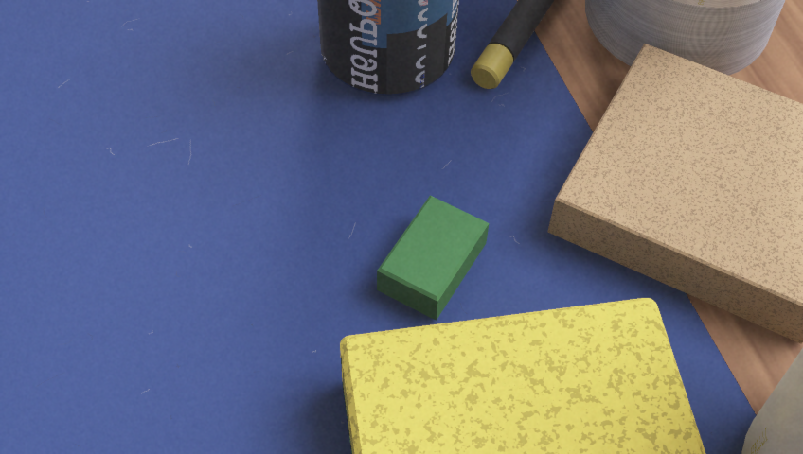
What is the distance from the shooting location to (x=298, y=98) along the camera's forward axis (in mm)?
419

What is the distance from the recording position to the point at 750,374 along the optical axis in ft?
1.167

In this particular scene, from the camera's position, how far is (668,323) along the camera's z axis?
366 mm

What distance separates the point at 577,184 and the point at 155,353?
0.152 meters

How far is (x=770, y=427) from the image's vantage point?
30.7 cm

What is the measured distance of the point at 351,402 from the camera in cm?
31.5

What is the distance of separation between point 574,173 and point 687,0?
0.079 meters

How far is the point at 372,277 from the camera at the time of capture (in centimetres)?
37.4

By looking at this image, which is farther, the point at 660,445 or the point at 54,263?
the point at 54,263

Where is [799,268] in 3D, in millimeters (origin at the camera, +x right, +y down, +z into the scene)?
(129, 13, 354)

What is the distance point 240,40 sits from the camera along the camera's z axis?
436 mm

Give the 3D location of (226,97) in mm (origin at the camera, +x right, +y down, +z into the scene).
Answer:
(-67, -50, 419)

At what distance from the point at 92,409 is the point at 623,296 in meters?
0.179

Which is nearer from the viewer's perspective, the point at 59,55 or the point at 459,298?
the point at 459,298

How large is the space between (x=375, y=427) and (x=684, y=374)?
0.110 metres

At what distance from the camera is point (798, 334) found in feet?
1.174

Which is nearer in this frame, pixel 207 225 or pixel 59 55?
pixel 207 225

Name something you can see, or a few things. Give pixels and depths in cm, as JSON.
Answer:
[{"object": "block", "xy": [432, 257], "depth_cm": 36.2}]
